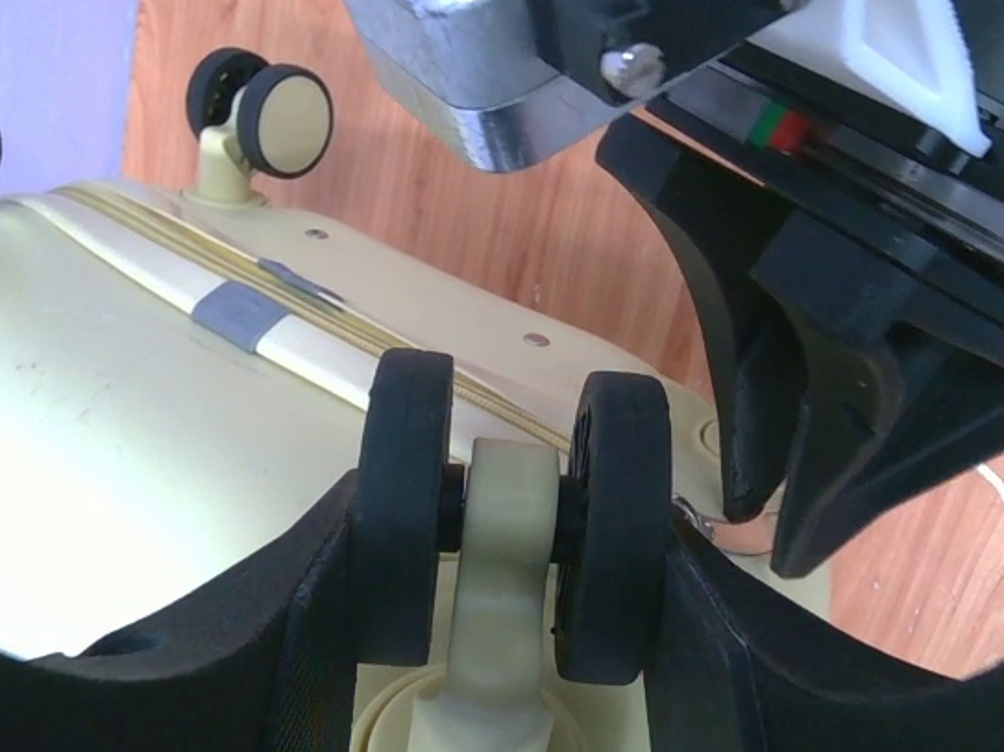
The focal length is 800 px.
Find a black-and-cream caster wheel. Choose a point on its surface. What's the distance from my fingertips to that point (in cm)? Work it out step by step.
Where the fingertips would meet: pixel (524, 499), depth ≈ 14.9 cm
Black-and-cream caster wheel: pixel (620, 455), depth ≈ 12.2 cm
Ahead = object depth - fingertip depth = 12.2 - 14.9 = -2.7 cm
Right of the fingertips ≈ 1.5 cm
Down from the fingertips ≈ -1.0 cm
Distance = sqrt(ahead^2 + right^2 + down^2) = sqrt((-2.7)^2 + 1.5^2 + (-1.0)^2) = 3.2 cm
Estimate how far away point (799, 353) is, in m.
0.181
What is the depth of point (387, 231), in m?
0.486
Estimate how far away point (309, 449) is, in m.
0.204
